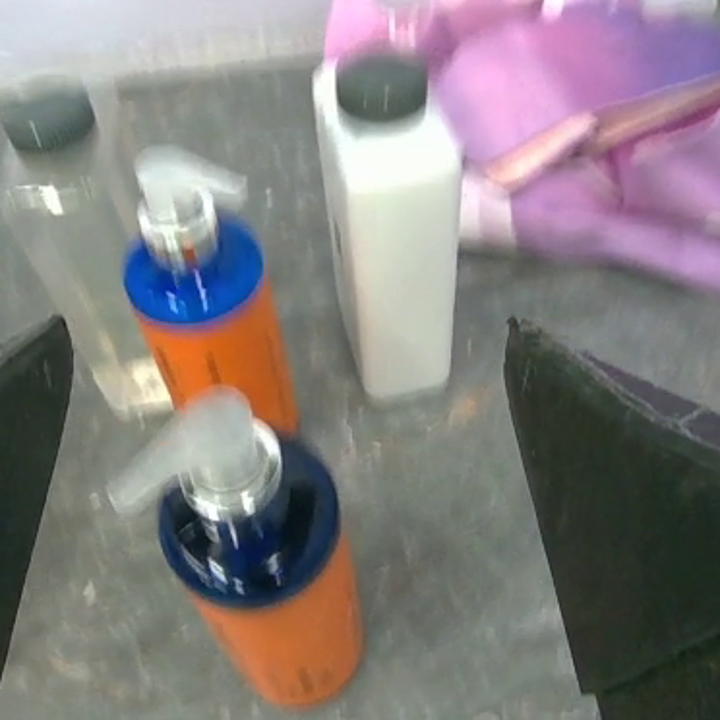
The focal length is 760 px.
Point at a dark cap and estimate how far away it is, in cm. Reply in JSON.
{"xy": [51, 115], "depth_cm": 29.6}
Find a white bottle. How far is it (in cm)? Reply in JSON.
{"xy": [391, 157], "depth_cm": 28.2}
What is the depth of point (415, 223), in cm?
29.8
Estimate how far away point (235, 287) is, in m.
0.29
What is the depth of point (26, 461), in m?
0.12
